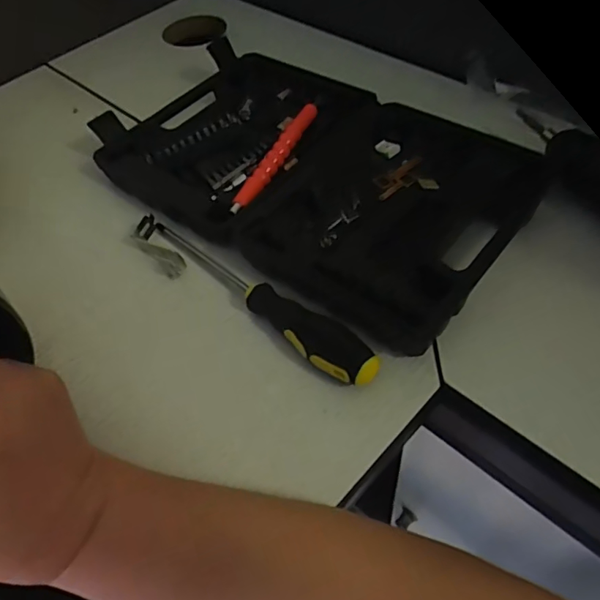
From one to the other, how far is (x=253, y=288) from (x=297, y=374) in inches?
2.78

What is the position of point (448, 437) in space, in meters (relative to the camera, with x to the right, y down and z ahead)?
(0.127, 0.118, 0.449)

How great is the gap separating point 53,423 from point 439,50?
479 millimetres

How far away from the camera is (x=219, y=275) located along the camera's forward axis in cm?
40.2

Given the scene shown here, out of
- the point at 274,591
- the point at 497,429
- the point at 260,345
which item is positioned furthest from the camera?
the point at 260,345

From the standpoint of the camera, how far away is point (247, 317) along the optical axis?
0.373 meters

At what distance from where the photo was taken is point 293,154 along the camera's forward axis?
1.518 ft

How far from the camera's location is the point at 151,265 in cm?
41.7

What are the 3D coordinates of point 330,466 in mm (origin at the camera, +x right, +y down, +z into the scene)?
(18, 96, 303)

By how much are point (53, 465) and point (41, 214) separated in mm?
321

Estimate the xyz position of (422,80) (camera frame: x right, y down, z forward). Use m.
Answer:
(0.128, -0.230, 0.550)

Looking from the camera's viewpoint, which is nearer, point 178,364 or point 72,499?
point 72,499

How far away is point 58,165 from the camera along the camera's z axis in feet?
1.676

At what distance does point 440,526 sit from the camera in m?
0.617

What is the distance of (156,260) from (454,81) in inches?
13.69

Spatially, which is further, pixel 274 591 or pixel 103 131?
pixel 103 131

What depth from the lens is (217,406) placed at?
33.1 centimetres

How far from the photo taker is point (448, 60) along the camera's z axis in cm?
51.5

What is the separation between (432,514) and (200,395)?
0.390m

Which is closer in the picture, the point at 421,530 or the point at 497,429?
the point at 497,429

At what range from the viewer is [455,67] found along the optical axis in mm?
519

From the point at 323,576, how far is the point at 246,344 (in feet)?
0.557

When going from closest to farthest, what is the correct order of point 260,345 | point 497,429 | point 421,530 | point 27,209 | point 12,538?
point 12,538 → point 497,429 → point 260,345 → point 27,209 → point 421,530
